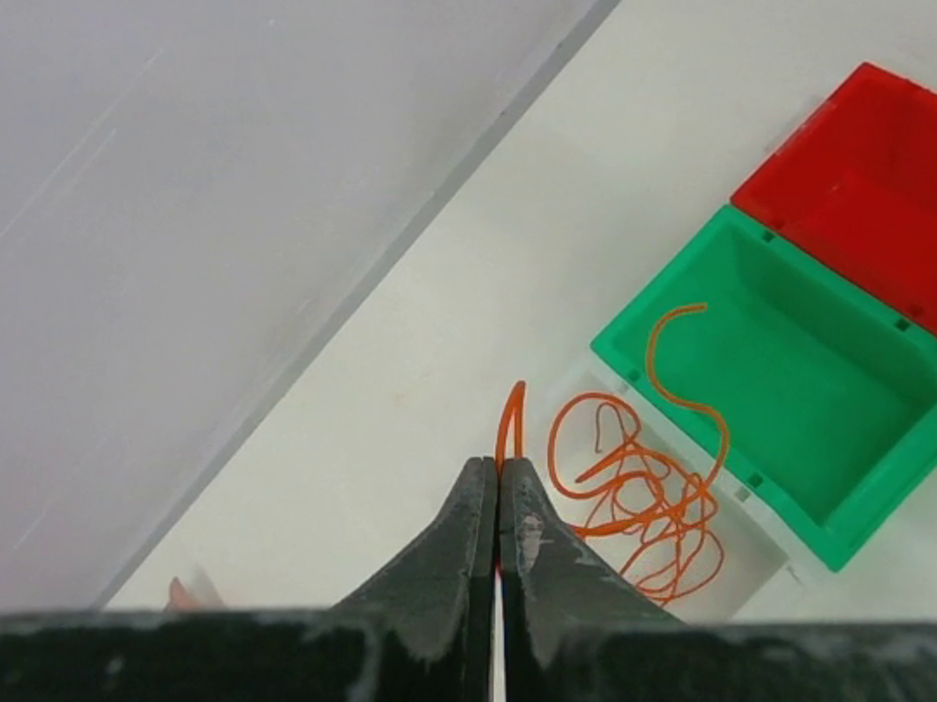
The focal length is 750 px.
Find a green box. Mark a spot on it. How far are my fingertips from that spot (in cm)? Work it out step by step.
Where the fingertips would meet: at (500, 472), depth ~ 14.9 cm
Green box: at (833, 384), depth ~ 46.5 cm
Forward = object depth - fingertip depth = 46.5 - 14.9 = 31.6 cm
Right of the fingertips ~ 20.2 cm
Down from the fingertips ~ -1.4 cm
Distance = sqrt(forward**2 + right**2 + down**2) = sqrt(31.6**2 + 20.2**2 + (-1.4)**2) = 37.5 cm
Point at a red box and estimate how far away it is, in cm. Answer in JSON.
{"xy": [936, 205], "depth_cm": 47.8}
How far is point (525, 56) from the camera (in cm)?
62.8
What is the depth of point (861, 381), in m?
0.460
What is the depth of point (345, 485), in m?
0.565
